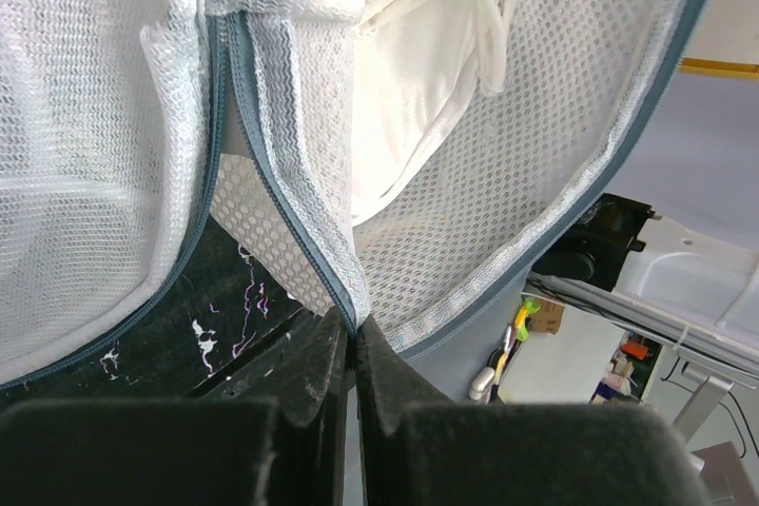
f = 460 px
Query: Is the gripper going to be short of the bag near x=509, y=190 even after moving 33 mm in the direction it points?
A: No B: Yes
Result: B
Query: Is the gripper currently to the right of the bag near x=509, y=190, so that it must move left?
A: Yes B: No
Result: B
